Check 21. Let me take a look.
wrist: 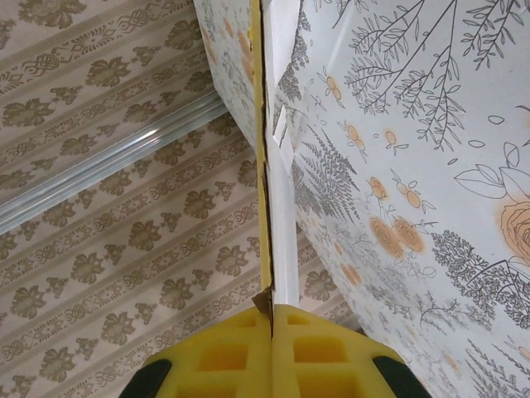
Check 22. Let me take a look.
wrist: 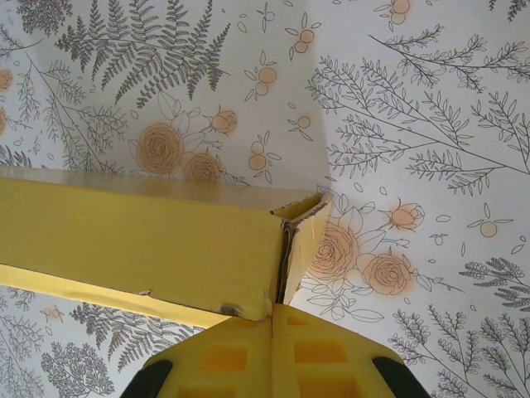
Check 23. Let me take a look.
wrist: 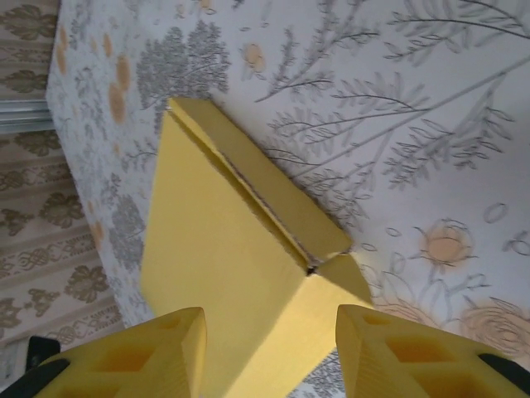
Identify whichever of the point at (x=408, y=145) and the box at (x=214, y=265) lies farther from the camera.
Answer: the box at (x=214, y=265)
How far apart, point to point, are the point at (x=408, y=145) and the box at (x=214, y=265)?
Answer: 123 mm
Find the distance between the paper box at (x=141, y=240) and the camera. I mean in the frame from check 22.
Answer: 93 mm
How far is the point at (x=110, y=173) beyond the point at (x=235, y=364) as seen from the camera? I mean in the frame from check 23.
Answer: 197 mm
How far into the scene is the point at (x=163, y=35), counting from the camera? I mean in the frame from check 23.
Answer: 236 mm
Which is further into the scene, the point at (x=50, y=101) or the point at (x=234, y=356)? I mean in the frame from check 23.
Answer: the point at (x=50, y=101)
